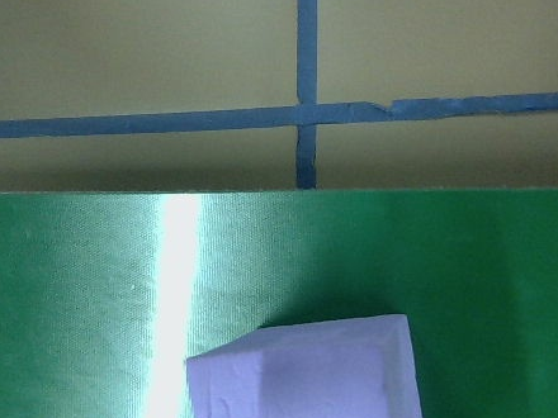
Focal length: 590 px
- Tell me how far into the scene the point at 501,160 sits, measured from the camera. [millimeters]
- 266 mm
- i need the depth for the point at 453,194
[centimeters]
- 20.5 cm
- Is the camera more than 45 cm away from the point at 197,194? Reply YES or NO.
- NO
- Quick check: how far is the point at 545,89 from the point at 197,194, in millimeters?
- 160 mm
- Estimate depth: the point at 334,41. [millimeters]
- 288 mm
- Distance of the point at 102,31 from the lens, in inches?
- 12.8 in
